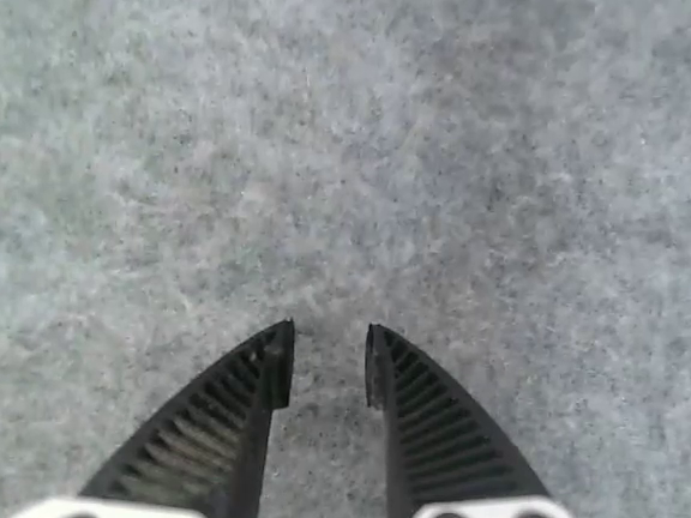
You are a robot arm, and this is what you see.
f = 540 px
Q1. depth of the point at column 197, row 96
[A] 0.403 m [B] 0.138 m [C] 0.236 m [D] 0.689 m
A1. B

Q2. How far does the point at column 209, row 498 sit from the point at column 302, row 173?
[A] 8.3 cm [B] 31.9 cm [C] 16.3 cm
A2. A

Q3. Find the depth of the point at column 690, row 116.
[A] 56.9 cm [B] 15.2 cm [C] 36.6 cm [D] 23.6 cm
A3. B

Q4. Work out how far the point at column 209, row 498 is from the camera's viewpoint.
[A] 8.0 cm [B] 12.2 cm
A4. A

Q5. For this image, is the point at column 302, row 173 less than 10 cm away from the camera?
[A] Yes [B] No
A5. B

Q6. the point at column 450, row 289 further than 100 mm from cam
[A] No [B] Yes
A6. B

